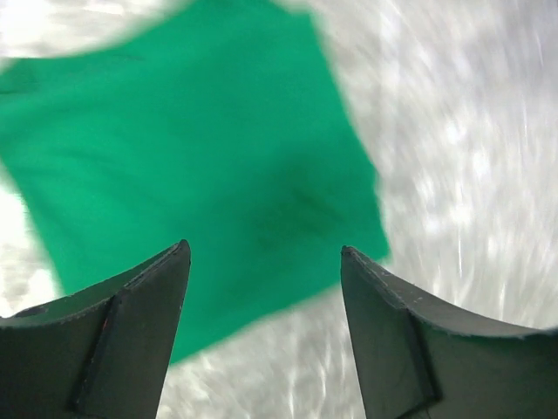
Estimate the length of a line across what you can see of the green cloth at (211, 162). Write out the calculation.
Physical span ~ 22.7 cm
Opposite edges: (40, 235), (342, 108)
Span in the image = sqrt((342 - 40)**2 + (235 - 108)**2) = 328 px
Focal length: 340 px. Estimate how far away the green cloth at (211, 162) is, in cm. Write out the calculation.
Distance = focal length * physical span / span in the image = 340 * 22.7 / 328 = 23.5 cm
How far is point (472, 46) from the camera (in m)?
0.292
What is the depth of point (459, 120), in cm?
29.5
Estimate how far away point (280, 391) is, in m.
0.276
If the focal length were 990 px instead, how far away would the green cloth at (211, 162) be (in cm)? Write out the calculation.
Distance = focal length * physical span / span in the image = 990 * 22.7 / 328 = 68.5 cm
